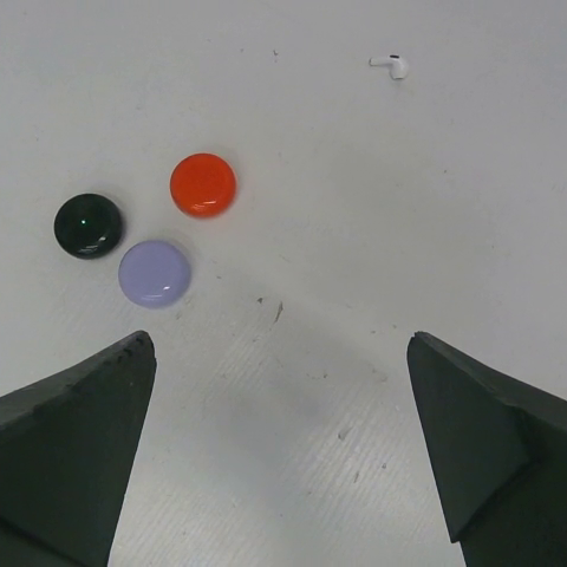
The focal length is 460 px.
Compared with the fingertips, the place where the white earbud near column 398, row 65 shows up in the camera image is higher.
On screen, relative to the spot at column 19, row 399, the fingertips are higher.
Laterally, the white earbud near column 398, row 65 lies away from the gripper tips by 92 millimetres right.
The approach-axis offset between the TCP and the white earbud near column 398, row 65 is 294 millimetres.
